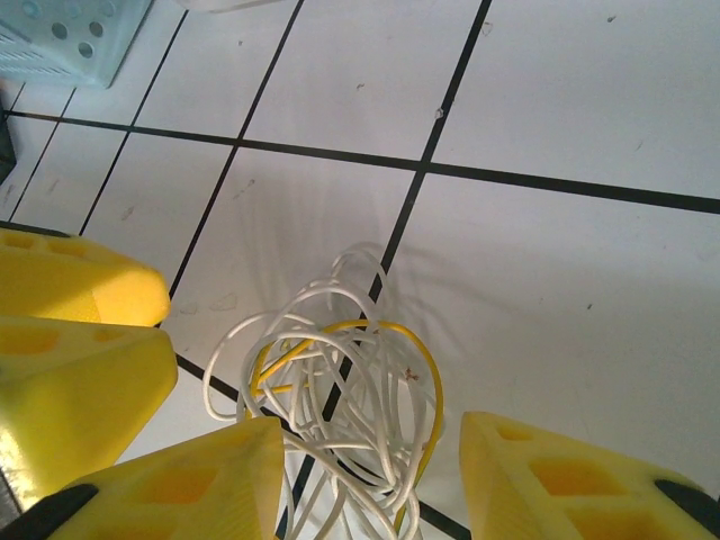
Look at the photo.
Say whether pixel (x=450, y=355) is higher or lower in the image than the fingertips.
In the image, pixel (x=450, y=355) appears higher than the fingertips.
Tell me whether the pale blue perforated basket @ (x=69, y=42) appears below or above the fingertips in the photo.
The pale blue perforated basket @ (x=69, y=42) appears above the fingertips in the photo.
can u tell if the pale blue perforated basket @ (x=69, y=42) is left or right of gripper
Left, that's it.
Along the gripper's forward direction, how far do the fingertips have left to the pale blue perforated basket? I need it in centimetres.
23.1 centimeters or so.
